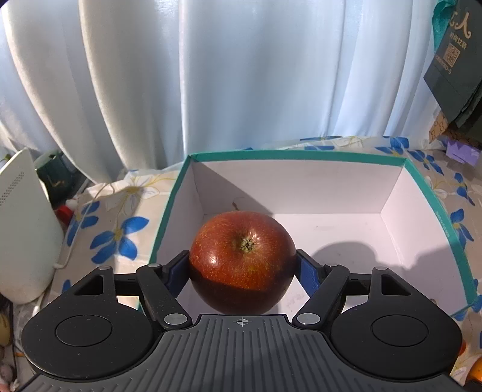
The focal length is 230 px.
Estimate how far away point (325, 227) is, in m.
0.303
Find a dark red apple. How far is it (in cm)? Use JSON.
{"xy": [241, 255], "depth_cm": 11.1}
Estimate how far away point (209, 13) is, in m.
0.251
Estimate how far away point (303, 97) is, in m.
0.414
